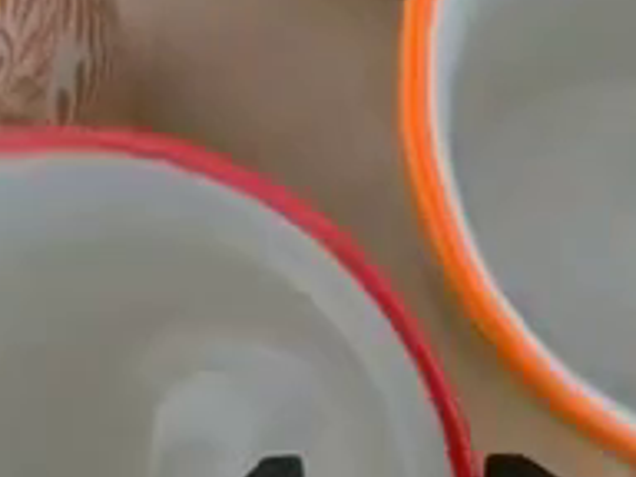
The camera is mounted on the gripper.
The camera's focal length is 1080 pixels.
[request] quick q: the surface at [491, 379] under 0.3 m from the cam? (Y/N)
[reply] Y
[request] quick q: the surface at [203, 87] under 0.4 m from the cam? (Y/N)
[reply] Y
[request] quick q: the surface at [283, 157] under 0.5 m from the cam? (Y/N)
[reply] Y
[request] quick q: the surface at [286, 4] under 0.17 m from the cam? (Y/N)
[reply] N
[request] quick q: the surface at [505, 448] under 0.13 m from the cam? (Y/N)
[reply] N
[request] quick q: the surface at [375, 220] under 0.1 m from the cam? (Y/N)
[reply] N
